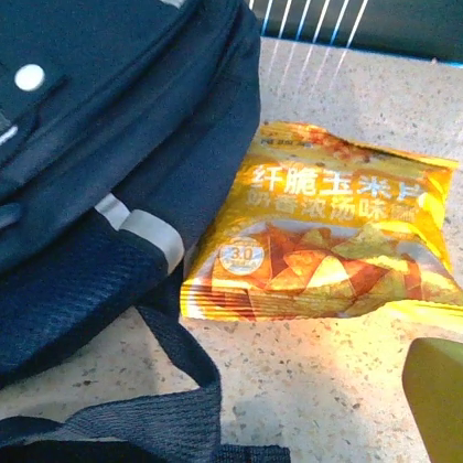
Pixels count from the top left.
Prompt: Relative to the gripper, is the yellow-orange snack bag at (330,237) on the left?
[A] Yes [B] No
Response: B

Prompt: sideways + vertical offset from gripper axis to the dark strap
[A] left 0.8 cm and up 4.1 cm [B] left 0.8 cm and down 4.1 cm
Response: B

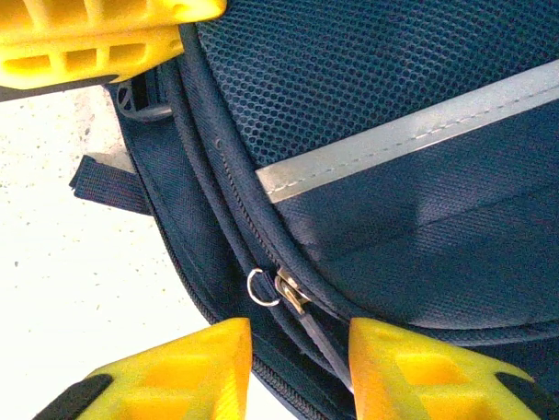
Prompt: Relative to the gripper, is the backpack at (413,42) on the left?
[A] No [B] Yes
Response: A

